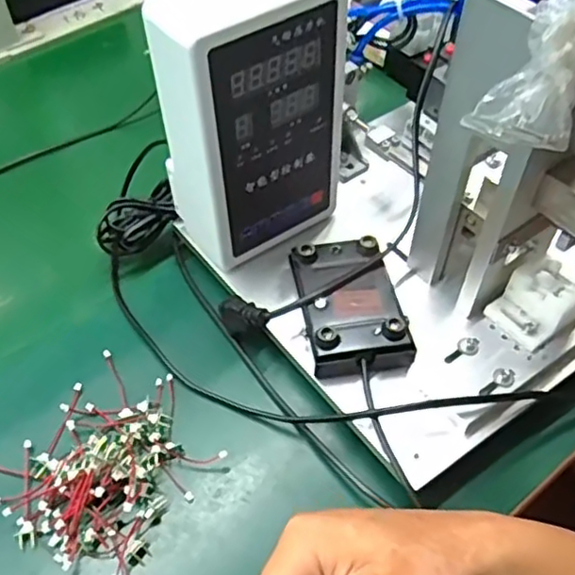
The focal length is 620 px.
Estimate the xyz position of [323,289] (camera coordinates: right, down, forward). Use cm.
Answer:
(2.4, 0.2, 42.6)

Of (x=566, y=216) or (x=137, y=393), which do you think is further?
(x=137, y=393)

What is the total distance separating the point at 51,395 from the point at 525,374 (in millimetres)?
313

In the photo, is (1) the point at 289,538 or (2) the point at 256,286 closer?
(1) the point at 289,538

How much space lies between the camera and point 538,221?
0.38 metres

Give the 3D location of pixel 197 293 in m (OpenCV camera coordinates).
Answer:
(-0.070, 0.005, 0.479)

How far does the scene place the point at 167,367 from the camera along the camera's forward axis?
1.425ft

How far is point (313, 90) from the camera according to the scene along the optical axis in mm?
408

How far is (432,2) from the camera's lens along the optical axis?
1.577 ft

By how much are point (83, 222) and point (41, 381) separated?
559 mm

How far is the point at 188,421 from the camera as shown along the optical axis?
0.41 meters

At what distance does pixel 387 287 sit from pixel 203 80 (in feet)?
0.59

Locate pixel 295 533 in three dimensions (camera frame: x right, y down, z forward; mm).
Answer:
(4, 109, 269)

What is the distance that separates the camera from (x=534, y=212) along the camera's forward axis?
380 mm

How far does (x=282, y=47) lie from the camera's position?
37.3cm

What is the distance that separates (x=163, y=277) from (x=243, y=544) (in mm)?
221

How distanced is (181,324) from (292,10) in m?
0.22

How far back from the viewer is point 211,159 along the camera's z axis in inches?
15.57

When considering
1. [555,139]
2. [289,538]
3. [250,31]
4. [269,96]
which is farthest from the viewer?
[269,96]

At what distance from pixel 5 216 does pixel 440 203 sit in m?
0.70

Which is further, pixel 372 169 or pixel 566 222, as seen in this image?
pixel 372 169

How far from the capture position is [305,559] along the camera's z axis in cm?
26.2

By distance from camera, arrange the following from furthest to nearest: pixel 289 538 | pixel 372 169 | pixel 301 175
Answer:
1. pixel 372 169
2. pixel 301 175
3. pixel 289 538
